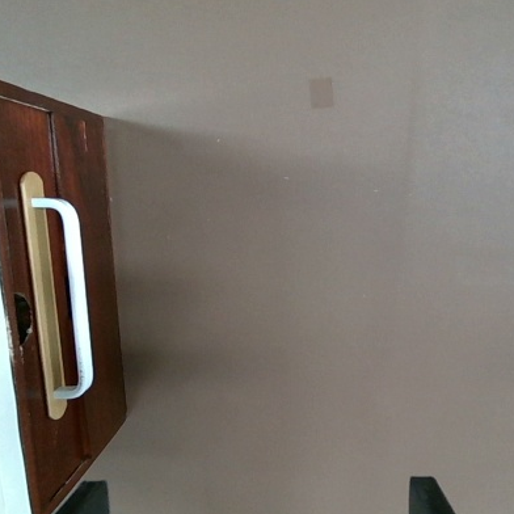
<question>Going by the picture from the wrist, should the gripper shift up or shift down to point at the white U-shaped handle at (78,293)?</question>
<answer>up</answer>
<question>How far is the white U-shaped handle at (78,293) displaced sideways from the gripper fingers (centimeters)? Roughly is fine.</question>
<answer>left 16cm</answer>
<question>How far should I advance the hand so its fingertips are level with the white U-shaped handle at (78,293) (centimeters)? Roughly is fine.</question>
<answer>roughly 26cm</answer>
